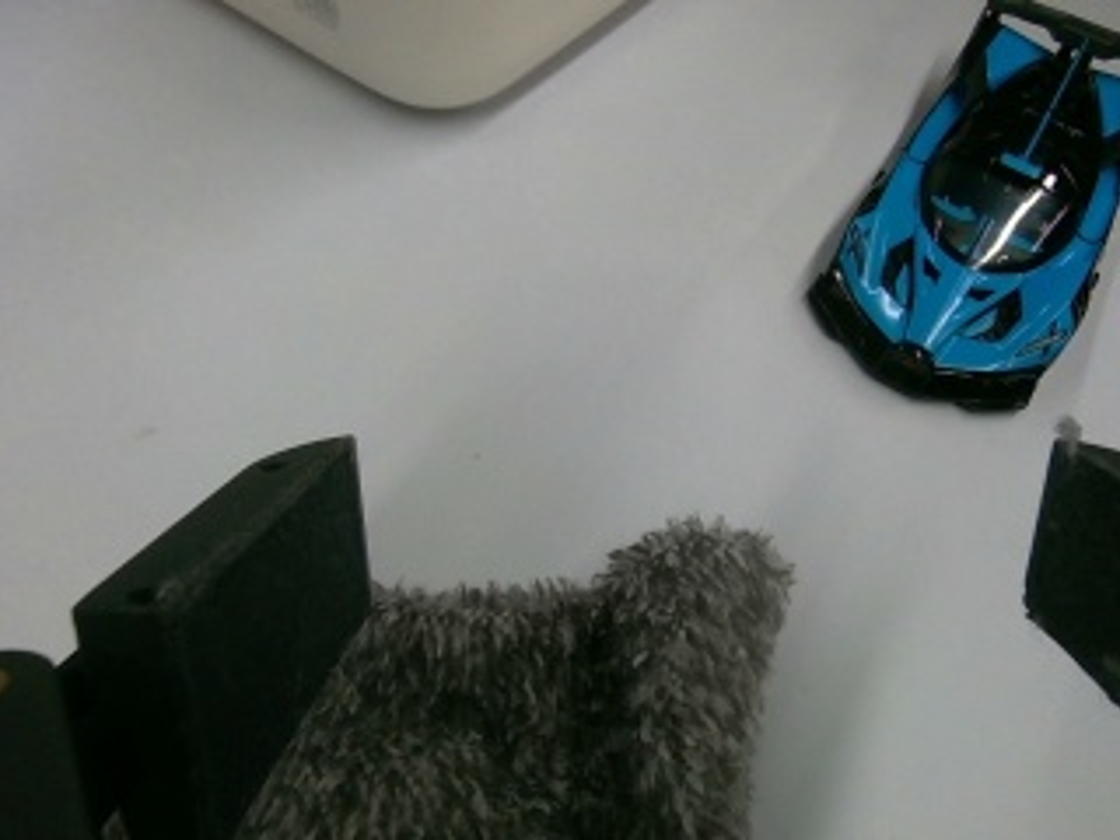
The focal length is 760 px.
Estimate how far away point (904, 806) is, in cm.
15.9
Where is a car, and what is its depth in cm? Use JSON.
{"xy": [953, 288], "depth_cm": 20.4}
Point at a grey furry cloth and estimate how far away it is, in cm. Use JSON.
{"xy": [533, 708], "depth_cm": 12.5}
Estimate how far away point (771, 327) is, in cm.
21.8
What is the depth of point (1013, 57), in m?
0.244
